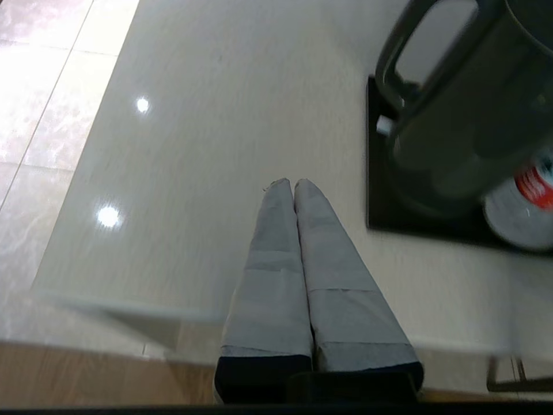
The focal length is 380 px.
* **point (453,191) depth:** 420 millimeters.
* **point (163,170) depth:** 459 millimeters.
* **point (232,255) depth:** 424 millimeters.
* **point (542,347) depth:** 427 millimeters.
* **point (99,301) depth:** 387 millimeters.
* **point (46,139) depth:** 1449 millimeters.
